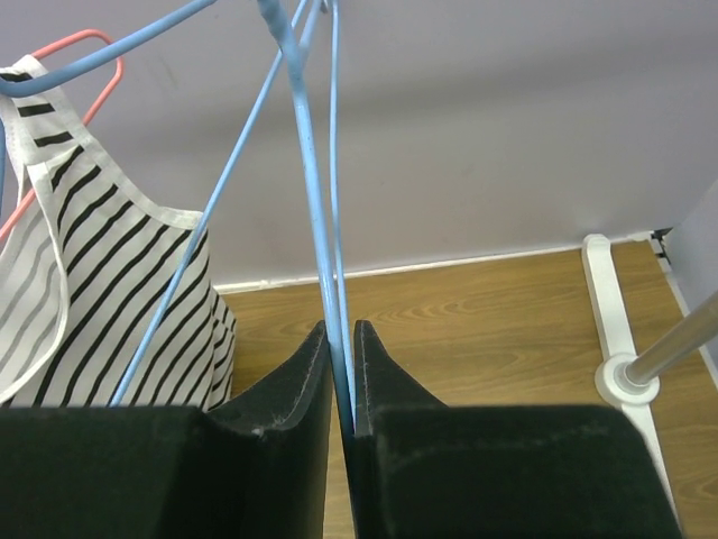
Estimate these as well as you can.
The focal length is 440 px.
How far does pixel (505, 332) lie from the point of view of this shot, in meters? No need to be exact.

0.55 meters.

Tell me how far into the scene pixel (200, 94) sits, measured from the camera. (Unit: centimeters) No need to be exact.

35 centimeters.

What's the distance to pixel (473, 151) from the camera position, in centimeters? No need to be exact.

43 centimeters.

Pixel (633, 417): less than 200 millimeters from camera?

No.

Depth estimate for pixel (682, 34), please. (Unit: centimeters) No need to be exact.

34 centimeters.

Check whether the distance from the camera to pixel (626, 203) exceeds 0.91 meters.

No.

